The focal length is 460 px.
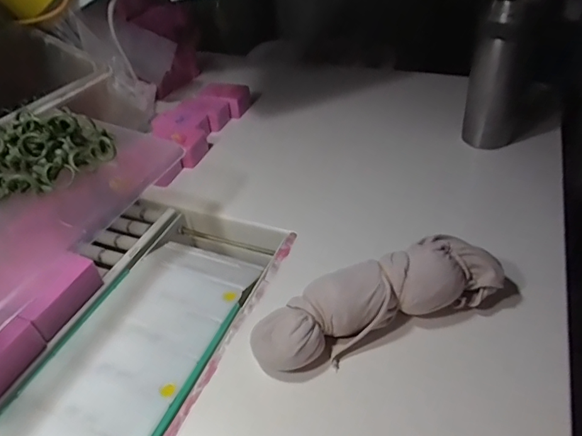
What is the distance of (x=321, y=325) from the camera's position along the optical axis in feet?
1.17

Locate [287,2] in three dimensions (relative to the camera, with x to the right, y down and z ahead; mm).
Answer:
(-8, -555, 1189)

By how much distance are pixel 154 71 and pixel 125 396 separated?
19.17 inches

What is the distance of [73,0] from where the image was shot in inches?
21.67

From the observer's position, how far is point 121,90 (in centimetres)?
60.7

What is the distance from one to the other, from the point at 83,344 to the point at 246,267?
15.6cm

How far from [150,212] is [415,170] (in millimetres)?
409

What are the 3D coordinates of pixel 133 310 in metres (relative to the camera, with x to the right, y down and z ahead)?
(-0.137, 0.081, 0.402)

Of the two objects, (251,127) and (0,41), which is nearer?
(0,41)

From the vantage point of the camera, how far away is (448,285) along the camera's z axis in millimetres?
365

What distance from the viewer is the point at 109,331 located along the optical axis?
386 millimetres

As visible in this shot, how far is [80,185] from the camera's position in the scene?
1.277 feet

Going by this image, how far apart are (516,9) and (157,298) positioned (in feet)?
1.46

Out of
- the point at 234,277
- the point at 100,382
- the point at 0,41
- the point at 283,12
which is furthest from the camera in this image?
the point at 283,12

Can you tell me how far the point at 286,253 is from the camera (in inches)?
18.22

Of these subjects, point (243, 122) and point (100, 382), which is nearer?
point (100, 382)

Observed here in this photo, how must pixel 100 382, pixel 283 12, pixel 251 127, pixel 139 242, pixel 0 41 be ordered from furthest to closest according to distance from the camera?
1. pixel 283 12
2. pixel 251 127
3. pixel 0 41
4. pixel 139 242
5. pixel 100 382

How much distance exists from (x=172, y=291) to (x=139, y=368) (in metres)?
0.08

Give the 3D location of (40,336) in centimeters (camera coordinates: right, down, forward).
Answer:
(-20.6, 9.8, 38.1)

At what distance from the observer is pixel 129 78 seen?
0.63 meters

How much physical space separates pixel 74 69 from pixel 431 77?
1.714 ft

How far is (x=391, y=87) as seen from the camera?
0.78 m

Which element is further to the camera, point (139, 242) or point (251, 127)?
point (251, 127)
